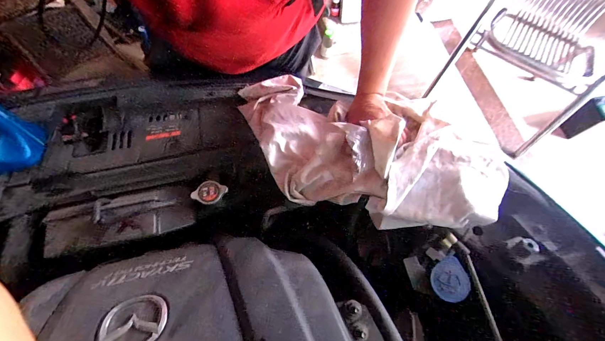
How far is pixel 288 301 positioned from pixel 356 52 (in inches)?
60.31

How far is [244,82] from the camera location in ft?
1.97

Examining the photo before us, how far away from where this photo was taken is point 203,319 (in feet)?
1.20

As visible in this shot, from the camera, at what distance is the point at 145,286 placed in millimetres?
395

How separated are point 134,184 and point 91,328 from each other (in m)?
0.25

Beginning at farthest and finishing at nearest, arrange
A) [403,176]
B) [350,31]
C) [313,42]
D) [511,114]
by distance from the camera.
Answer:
[350,31] > [511,114] > [313,42] > [403,176]

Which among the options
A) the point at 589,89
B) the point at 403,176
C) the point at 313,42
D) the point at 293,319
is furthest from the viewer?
the point at 589,89

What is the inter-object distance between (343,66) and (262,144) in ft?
4.23

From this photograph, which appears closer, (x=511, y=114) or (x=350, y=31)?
(x=511, y=114)

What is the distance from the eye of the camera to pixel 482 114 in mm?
1473

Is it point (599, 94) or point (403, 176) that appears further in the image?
point (599, 94)

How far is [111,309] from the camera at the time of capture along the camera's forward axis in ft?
1.23

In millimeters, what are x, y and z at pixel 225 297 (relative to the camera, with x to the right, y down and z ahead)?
(-105, 172, 382)

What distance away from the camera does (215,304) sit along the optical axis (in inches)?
14.81

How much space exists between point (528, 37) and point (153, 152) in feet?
4.95

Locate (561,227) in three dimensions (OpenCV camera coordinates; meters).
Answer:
(0.383, 0.085, 0.416)

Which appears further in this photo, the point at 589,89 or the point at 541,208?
the point at 589,89

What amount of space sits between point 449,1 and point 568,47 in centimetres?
80.5

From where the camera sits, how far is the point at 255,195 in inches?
21.75

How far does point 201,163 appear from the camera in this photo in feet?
1.81

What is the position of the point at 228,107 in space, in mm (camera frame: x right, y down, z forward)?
(-155, -132, 588)

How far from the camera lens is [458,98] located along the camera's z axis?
1.59 m

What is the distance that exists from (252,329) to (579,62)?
147.9 centimetres
